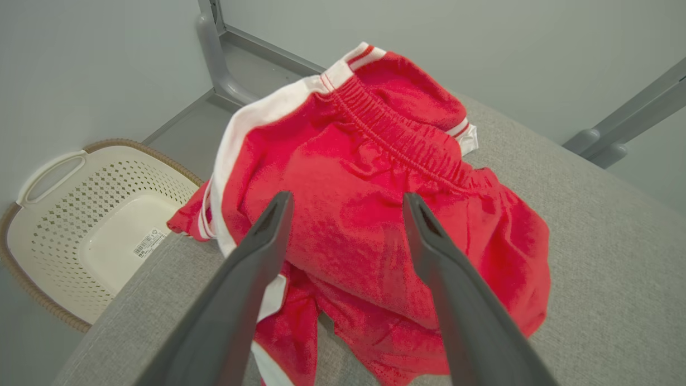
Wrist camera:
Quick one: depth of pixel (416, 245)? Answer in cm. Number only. 8.8
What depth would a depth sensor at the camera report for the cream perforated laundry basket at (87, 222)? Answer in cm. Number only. 47.8
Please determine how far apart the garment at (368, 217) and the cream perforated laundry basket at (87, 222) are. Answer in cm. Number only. 59.5
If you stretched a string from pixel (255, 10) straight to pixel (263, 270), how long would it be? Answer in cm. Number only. 79.6
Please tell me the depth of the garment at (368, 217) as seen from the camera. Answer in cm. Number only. 13.1
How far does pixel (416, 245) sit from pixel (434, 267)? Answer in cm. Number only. 1.1
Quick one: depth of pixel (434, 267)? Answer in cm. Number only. 7.9
